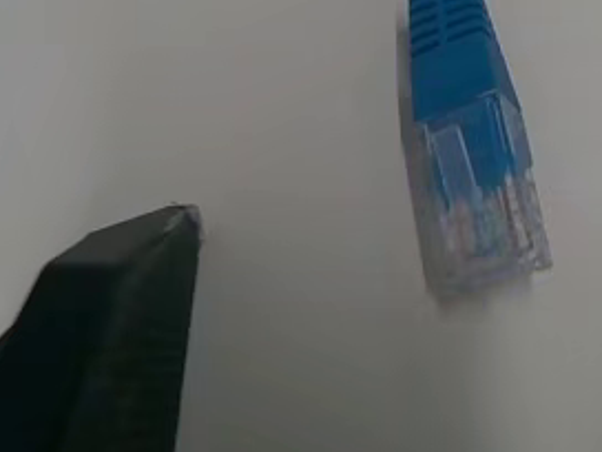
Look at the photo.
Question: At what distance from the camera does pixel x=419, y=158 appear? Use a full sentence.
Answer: In camera coordinates, pixel x=419, y=158 has a depth of 10.5 centimeters.

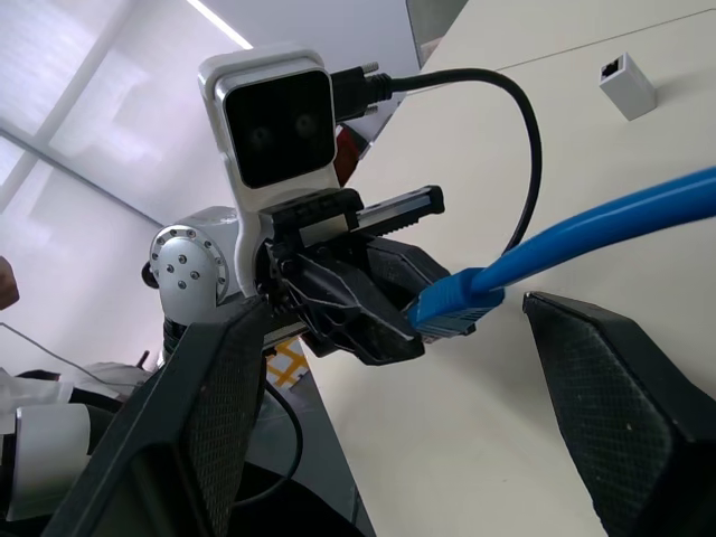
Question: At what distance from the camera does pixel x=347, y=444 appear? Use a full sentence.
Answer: In camera coordinates, pixel x=347, y=444 has a depth of 35.0 centimeters.

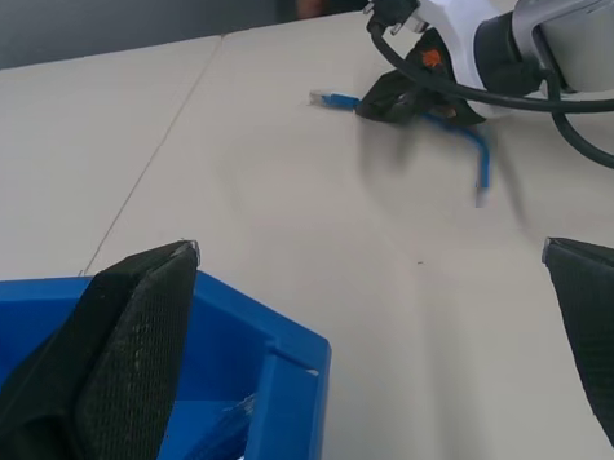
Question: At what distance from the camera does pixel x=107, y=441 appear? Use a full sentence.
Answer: In camera coordinates, pixel x=107, y=441 has a depth of 6.5 centimeters.

